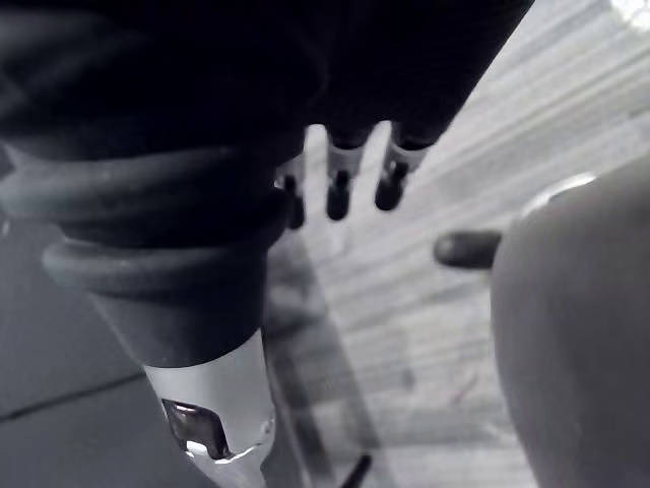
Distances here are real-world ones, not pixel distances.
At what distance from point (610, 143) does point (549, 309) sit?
0.446m

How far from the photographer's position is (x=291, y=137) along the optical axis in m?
0.062

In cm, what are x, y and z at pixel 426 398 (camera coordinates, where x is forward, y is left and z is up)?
(58.0, -20.8, -26.8)

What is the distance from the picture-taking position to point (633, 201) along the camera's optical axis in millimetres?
135

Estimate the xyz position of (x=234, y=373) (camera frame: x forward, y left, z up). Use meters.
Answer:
(0.078, 0.021, -0.030)

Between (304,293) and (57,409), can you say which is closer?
(57,409)

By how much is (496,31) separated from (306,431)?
0.817 meters

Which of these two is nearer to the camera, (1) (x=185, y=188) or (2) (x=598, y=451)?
(1) (x=185, y=188)

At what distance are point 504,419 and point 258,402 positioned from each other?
58.9 cm

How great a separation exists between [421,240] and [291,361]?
41.9 centimetres

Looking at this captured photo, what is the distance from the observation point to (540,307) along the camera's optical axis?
0.513 ft

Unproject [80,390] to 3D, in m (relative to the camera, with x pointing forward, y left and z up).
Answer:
(0.292, 0.225, -0.129)

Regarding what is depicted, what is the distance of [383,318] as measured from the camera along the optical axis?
2.014 feet

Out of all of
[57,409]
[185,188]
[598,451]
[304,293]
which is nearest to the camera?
[185,188]

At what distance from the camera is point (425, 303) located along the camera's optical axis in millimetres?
570

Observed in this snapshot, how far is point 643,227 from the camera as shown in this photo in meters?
0.127

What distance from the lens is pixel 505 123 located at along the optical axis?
48.8cm

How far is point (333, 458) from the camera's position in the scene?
2.282 ft

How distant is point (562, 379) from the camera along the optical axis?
14.0cm

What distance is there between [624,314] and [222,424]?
0.157 metres

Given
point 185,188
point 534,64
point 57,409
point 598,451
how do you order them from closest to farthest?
point 185,188 < point 598,451 < point 57,409 < point 534,64

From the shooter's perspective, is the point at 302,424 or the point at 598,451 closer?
the point at 598,451

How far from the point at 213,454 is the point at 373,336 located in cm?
57.6
